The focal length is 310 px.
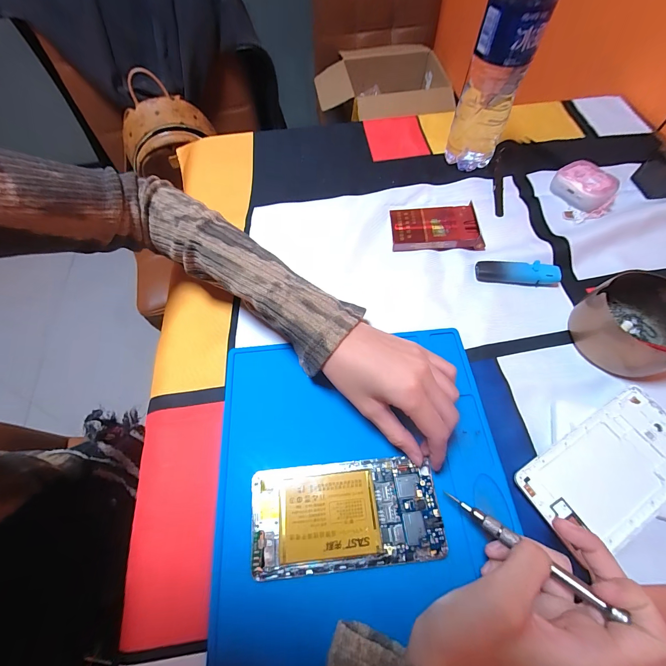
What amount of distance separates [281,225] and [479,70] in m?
0.283

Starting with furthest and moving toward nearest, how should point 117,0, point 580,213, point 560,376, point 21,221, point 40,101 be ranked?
point 40,101 → point 117,0 → point 580,213 → point 560,376 → point 21,221

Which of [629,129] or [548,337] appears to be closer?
[548,337]

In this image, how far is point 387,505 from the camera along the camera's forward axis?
9.39 inches

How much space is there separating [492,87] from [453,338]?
0.944 feet

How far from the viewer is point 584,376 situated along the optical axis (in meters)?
0.291

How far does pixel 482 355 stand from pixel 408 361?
121mm

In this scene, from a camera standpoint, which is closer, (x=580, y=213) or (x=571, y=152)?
(x=580, y=213)

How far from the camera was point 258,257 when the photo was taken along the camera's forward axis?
0.271 m

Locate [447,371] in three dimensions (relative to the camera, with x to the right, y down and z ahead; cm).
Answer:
(9.1, 3.1, 24.8)

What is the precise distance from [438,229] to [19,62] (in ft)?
6.334

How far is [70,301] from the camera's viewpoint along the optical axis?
3.746ft

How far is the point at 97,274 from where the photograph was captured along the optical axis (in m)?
1.138

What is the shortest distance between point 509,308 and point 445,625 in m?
0.271

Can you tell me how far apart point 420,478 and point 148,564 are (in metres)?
0.214

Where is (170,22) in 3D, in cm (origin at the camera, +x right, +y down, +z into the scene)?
(-33.3, -63.7, 64.5)

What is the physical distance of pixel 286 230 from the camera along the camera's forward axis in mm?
421

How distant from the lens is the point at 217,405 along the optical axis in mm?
290

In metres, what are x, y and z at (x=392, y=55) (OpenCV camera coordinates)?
(0.192, -0.889, 1.007)

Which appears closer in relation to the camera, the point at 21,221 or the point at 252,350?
the point at 21,221

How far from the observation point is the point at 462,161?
435 mm

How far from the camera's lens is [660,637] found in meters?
0.154

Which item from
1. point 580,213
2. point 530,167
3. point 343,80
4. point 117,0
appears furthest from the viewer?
point 343,80
